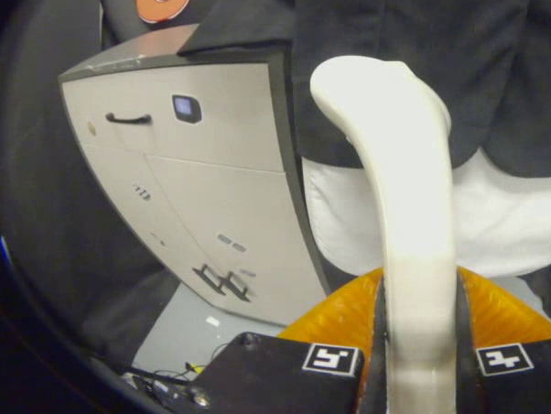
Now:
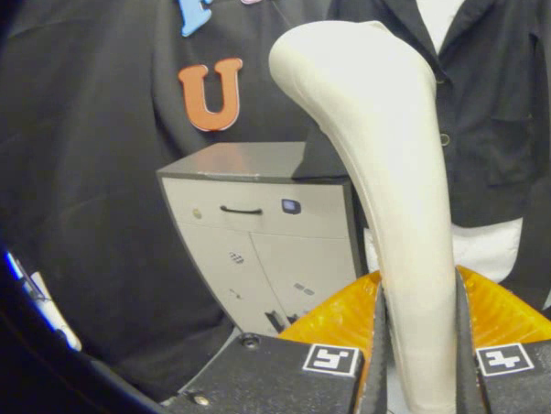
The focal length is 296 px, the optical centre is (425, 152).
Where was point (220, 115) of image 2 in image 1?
[169, 2]
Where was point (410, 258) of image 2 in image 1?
moved
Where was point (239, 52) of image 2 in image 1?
out of view
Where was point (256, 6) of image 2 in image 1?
out of view
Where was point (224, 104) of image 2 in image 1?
out of view
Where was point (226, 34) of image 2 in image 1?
out of view
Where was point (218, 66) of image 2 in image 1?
out of view
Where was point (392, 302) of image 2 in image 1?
on the gripper
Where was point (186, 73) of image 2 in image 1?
out of view
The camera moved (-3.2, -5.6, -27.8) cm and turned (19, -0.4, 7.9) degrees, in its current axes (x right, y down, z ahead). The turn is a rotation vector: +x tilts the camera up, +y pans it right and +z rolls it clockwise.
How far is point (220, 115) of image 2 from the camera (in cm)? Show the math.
Same point in image 1: (169, 2)
Lens distortion: too large to triangulate
Estimated depth ~ 88.3 cm
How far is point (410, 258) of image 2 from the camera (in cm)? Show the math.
Same point in image 1: it moved, so can't triangulate
Estimated depth ~ 10.8 cm
